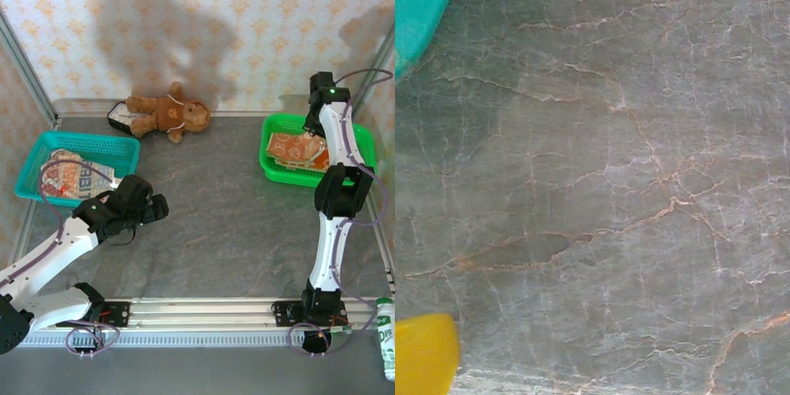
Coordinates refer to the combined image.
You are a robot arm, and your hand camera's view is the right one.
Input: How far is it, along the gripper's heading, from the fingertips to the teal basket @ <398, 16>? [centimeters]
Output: 5.8 cm
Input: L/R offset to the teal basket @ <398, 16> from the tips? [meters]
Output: 0.078 m to the left
